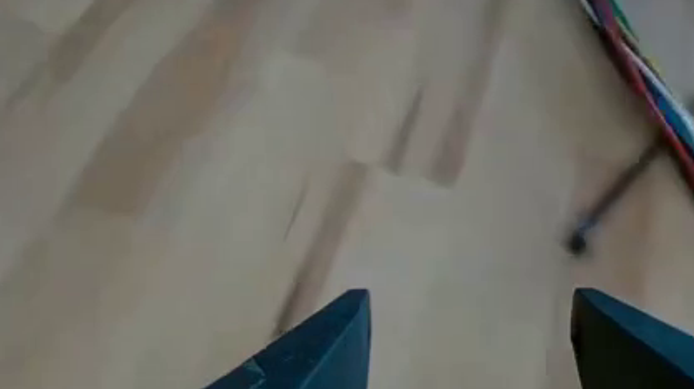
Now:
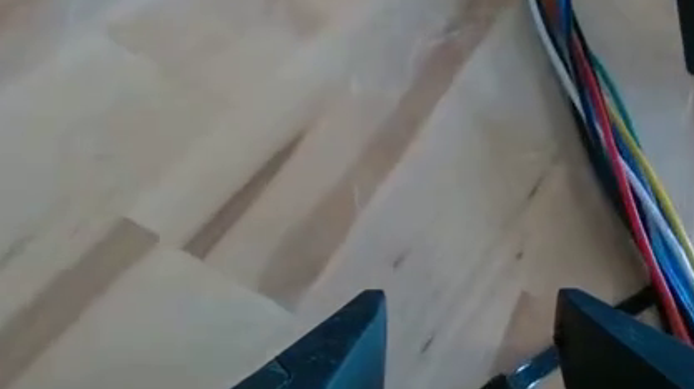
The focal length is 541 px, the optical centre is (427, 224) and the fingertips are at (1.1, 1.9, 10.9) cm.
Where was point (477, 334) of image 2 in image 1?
[557, 193]
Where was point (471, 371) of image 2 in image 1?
[554, 219]
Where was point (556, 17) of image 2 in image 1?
out of view
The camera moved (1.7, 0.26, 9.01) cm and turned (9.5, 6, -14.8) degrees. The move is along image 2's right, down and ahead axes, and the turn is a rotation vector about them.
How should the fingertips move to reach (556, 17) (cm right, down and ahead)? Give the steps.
Same point in image 1: out of view, so can't triangulate
Depth ≈ 19.2 cm
Right of the camera = (x − centre x) × depth ÷ focal length = (556 − 427) × 19.2 ÷ 541 = 4.6 cm
Down from the camera = (y − centre y) × depth ÷ focal length = (17 − 224) × 19.2 ÷ 541 = -7.3 cm
From the fingertips = (right, down, depth) − fingertips = (4.6, -7.3, 19.2) − (1.1, 1.9, 10.9) = (3.5, -9.2, 8.3) cm
Between the fingers? no
